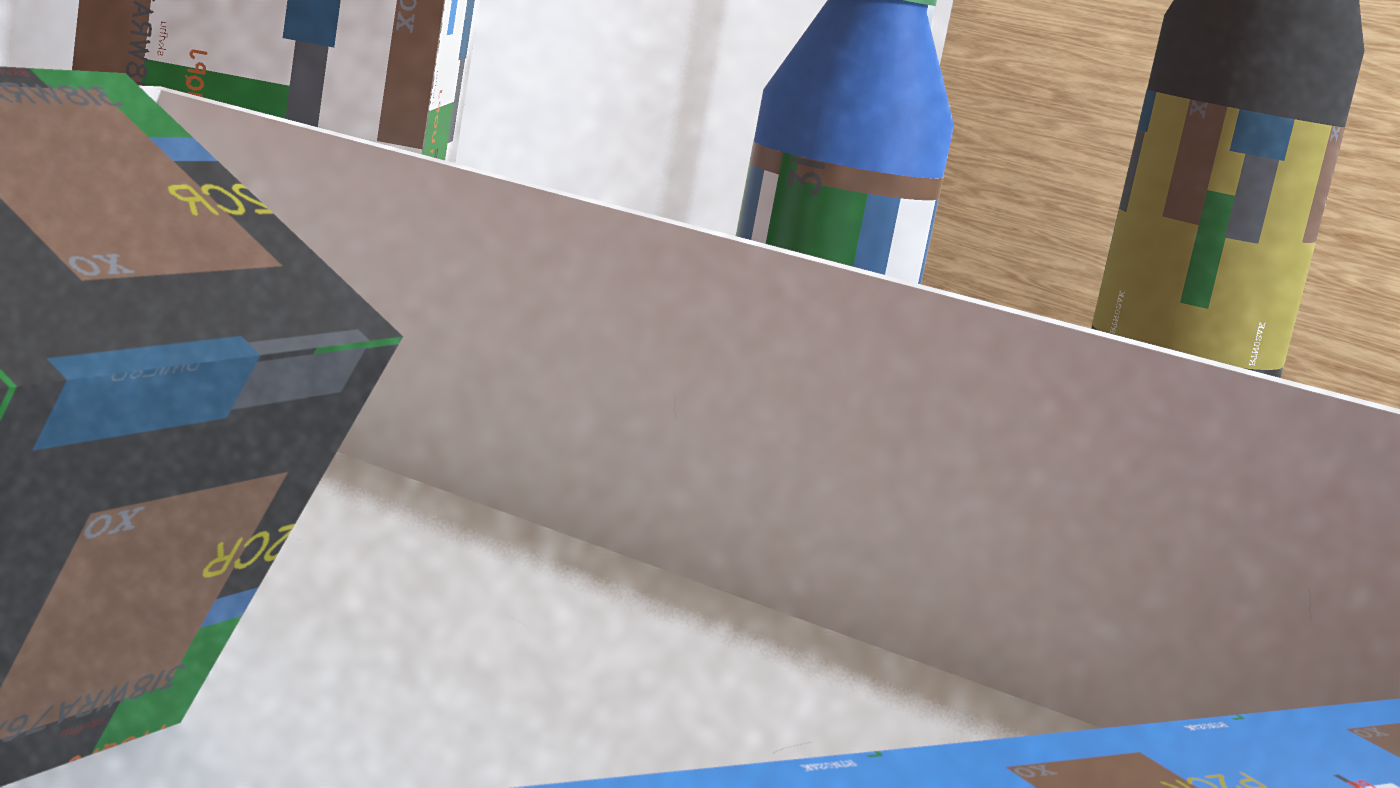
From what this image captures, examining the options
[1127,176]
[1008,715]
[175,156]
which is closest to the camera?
[175,156]

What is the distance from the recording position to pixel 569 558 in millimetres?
391

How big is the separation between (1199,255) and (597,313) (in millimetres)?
233

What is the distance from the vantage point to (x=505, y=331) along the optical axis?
40.9 cm

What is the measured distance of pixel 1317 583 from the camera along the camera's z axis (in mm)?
329

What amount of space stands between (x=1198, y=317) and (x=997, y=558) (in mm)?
226

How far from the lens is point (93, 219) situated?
0.770ft

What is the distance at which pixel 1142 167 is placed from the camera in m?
0.568

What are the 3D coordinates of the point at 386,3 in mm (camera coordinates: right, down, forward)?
(-82, -102, 486)

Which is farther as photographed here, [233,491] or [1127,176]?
[1127,176]

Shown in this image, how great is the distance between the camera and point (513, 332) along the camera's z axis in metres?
0.408

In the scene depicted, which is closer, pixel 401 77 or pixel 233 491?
pixel 233 491

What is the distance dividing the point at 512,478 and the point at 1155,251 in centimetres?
24.1

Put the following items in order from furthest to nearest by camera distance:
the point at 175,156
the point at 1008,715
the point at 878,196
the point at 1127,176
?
the point at 1127,176
the point at 878,196
the point at 1008,715
the point at 175,156

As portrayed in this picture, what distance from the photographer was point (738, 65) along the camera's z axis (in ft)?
12.542

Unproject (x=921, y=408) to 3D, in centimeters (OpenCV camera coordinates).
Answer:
(4.3, 0.3, 36.2)

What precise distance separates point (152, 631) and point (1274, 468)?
19.3 cm

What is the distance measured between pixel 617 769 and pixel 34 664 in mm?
95

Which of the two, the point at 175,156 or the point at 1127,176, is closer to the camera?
the point at 175,156

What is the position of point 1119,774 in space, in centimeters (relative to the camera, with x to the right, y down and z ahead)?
(5.1, 4.6, 22.5)

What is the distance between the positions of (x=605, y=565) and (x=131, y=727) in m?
0.136

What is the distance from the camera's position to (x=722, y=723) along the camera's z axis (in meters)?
0.321

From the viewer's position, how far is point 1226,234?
0.551 m
